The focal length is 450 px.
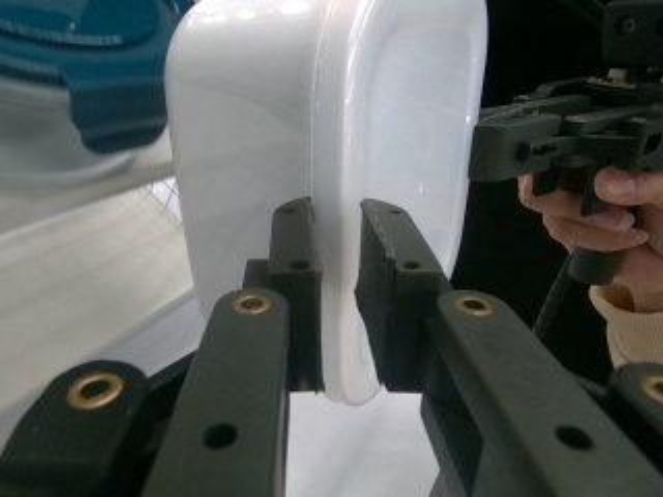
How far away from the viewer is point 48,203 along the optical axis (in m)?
0.186

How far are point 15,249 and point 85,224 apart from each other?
6.6 cm

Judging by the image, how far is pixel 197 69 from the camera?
0.428 ft

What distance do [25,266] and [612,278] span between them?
1.384ft

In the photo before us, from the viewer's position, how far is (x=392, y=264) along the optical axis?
0.083 m

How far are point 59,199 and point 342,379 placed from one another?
145 millimetres

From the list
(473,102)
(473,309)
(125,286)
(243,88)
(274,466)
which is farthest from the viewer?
(125,286)

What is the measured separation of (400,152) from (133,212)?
0.359m

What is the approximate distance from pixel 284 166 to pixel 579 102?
0.177 meters

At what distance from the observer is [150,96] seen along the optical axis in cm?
16.7

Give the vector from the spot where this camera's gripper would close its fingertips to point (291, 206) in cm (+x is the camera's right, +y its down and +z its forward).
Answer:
(-0.9, -0.6, 0.1)

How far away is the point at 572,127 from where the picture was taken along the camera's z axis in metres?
0.196

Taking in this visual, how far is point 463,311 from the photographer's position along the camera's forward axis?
2.93 inches

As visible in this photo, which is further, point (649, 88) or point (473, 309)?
point (649, 88)

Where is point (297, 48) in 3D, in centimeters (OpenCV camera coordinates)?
(-0.9, -5.0, 11.2)

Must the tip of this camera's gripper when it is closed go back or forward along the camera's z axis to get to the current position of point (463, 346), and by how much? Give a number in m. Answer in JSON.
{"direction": "back", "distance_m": 0.042}

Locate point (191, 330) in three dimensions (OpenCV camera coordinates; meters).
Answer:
(-0.131, 0.077, 0.415)

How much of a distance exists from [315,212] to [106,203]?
0.394 m

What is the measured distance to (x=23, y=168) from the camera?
0.567ft

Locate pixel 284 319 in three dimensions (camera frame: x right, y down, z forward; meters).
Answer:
(-0.007, 0.011, 0.070)

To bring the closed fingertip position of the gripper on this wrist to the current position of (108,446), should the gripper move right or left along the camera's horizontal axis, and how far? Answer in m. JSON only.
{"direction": "left", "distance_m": 0.023}

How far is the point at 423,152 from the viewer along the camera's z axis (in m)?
0.186

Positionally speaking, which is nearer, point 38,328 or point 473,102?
point 473,102

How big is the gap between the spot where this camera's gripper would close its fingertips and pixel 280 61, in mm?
46

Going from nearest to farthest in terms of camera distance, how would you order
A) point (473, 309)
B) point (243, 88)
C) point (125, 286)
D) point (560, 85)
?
point (473, 309) → point (243, 88) → point (560, 85) → point (125, 286)

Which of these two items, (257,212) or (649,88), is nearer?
(257,212)

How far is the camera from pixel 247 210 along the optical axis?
142mm
